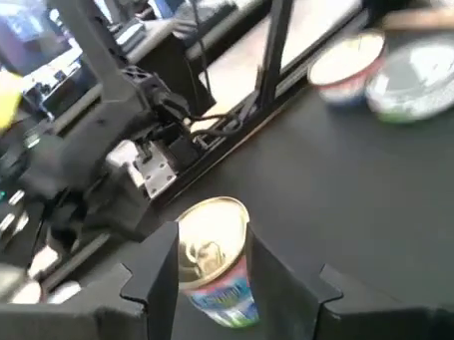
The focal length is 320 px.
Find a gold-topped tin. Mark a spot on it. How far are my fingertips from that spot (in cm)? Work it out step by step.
Where the fingertips would meet: at (215, 238), depth ≈ 11.0 cm
Gold-topped tin: at (215, 261), depth ≈ 22.9 cm
Forward = object depth - fingertip depth = 22.9 - 11.0 = 11.9 cm
Right of the fingertips ≈ 1.1 cm
Down from the fingertips ≈ 3.7 cm
Straight-line distance = √(forward² + right² + down²) = √(11.9² + 1.1² + 3.7²) = 12.5 cm
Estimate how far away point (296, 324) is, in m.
0.073
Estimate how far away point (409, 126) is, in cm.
30.7
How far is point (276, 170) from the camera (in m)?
0.385
